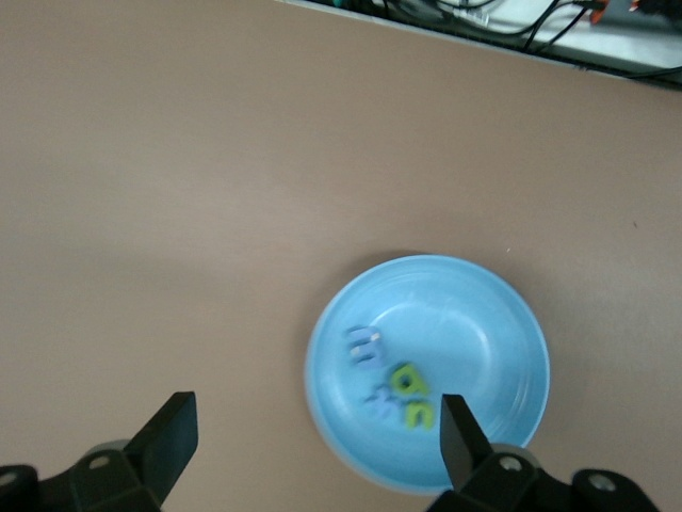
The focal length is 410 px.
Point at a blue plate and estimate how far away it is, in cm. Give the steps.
Location: (422, 328)
Edges: (319, 427), (530, 311)
Apparent size = sqrt((530 - 319)**2 + (427 - 311)**2) = 241 px
Physical size ~ 20.2 cm
Depth = focal length * physical size / apparent size = 410 * 20.2 / 241 = 34.4 cm
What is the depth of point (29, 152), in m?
0.39
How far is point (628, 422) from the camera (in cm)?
35.8
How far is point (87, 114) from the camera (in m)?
0.38
